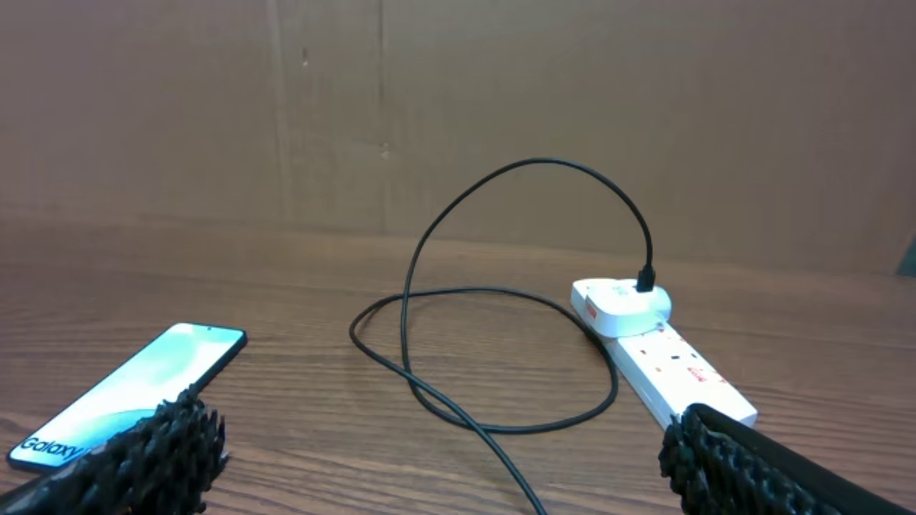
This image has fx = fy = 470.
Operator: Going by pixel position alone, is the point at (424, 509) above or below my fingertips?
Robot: Below.
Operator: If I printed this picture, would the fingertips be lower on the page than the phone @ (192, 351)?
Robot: Yes.
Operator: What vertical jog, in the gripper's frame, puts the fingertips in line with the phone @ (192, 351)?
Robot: Down 166 millimetres.
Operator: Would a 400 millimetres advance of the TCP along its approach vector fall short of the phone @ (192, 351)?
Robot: No.
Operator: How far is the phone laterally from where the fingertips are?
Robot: Left 224 millimetres.
